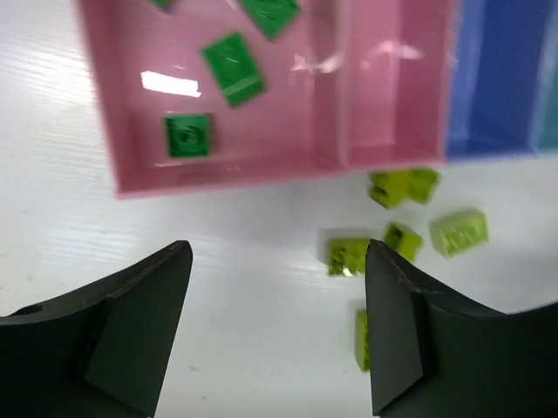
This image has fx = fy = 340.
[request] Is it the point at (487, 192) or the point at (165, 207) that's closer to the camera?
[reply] point at (165, 207)
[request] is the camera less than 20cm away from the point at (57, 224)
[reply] nope
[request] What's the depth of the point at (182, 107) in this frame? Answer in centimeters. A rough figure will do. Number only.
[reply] 27
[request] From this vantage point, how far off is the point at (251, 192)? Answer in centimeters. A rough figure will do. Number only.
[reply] 30
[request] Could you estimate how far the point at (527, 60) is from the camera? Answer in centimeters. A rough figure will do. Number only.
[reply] 25
